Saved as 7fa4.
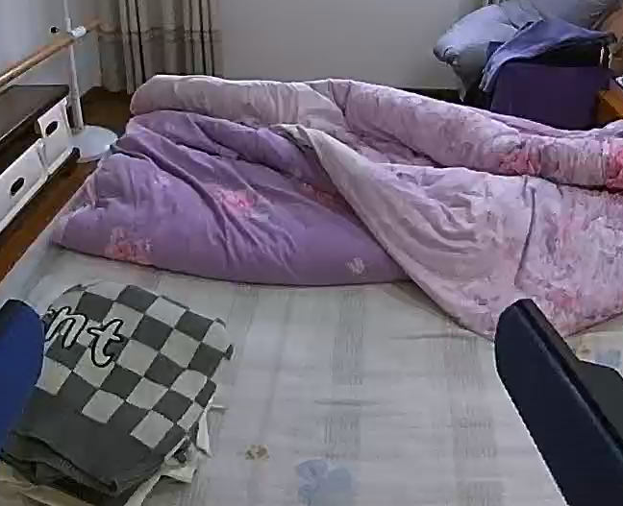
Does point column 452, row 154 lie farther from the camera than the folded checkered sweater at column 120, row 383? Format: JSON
{"answer": true}
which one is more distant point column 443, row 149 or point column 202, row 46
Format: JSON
{"answer": "point column 202, row 46"}
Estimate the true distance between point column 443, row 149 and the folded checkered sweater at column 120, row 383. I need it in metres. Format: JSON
{"answer_m": 1.07}
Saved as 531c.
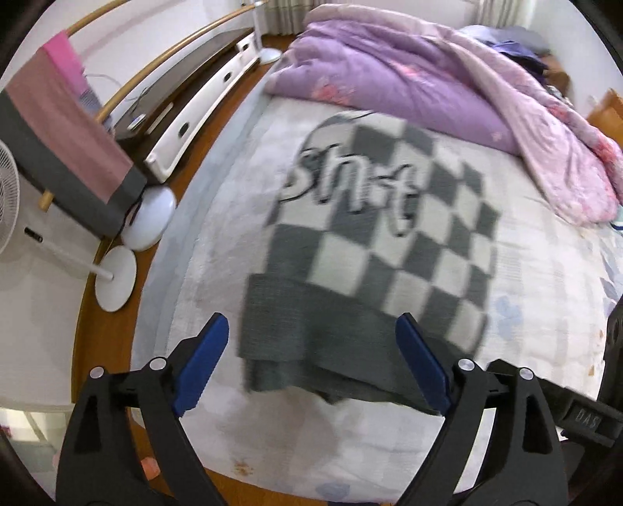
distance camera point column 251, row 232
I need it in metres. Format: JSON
{"answer_m": 0.44}
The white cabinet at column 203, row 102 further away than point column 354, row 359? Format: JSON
{"answer": true}
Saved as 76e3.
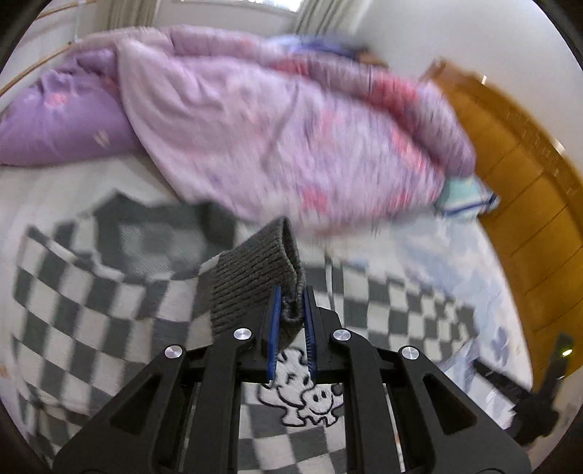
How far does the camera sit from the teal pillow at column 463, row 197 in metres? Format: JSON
{"answer_m": 0.65}
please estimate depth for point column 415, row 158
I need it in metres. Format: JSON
{"answer_m": 0.44}
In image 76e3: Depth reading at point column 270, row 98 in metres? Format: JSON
{"answer_m": 0.38}
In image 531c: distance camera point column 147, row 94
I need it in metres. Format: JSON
{"answer_m": 0.95}
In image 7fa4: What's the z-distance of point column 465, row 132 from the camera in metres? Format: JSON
{"answer_m": 1.49}
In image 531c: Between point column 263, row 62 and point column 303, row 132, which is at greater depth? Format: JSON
{"answer": "point column 263, row 62"}
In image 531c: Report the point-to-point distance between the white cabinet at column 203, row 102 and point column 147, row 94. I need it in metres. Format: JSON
{"answer_m": 0.39}
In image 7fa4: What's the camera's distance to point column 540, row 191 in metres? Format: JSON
{"answer_m": 1.27}
